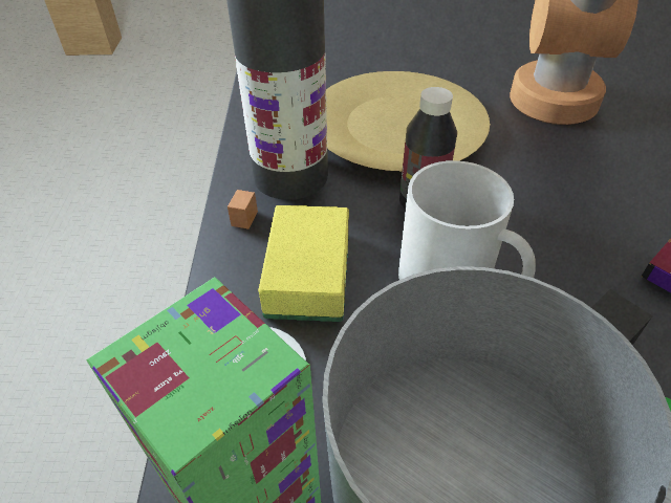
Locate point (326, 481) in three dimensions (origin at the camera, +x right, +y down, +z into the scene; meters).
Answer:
(-0.007, 0.169, 0.398)

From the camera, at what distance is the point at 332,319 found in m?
0.493

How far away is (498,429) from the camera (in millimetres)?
421

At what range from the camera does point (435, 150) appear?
532 millimetres

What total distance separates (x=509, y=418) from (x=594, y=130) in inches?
17.52

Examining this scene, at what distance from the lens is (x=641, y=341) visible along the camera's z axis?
48.0cm

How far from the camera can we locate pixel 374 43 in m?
0.874

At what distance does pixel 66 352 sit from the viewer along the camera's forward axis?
141.8cm

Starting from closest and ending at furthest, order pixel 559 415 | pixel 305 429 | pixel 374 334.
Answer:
1. pixel 305 429
2. pixel 374 334
3. pixel 559 415

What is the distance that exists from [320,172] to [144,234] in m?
1.256

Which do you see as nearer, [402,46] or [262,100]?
[262,100]

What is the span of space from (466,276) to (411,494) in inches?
6.31

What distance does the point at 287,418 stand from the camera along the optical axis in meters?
0.252

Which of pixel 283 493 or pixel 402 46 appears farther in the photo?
pixel 402 46

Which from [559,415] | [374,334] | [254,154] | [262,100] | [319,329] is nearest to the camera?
[374,334]

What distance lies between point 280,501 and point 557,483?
0.211 metres

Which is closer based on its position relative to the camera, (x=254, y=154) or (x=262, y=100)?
(x=262, y=100)

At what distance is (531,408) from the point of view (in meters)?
0.432

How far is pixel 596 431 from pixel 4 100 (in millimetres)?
2574

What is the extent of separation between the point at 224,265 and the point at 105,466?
0.906m

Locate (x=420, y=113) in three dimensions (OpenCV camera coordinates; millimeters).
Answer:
(83, -133, 526)

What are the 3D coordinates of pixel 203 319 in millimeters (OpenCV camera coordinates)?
(-62, 32, 255)

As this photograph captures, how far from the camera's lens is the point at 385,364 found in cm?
44.2
